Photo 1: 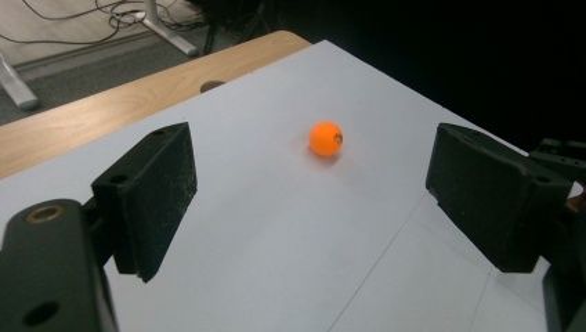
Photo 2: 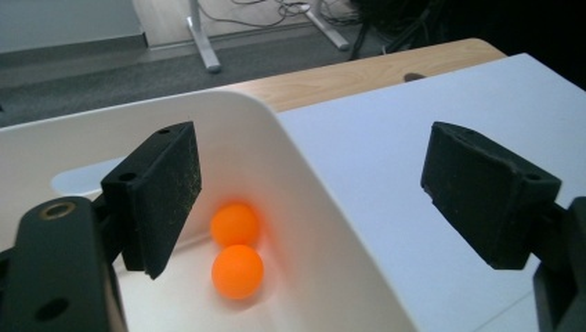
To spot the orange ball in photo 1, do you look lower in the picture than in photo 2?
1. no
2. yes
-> 1
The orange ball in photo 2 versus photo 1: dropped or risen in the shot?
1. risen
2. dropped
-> 2
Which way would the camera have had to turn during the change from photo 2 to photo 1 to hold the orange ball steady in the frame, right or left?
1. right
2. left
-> 1
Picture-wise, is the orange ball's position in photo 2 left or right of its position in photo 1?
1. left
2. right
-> 1
